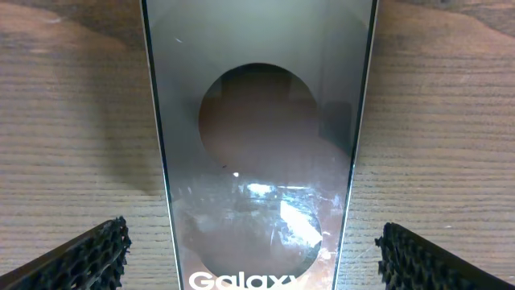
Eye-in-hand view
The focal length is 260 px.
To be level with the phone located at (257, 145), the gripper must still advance 2.1 cm.
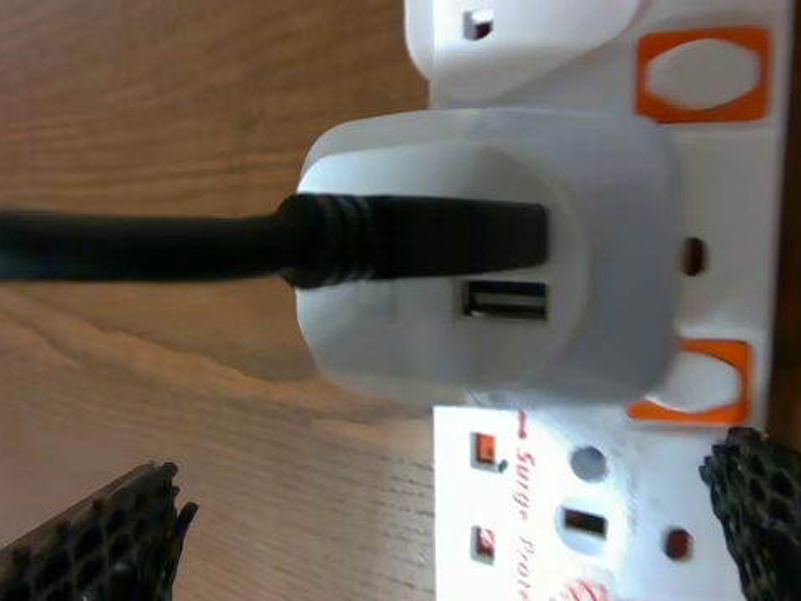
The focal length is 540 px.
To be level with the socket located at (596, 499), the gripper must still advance 1.0 cm.
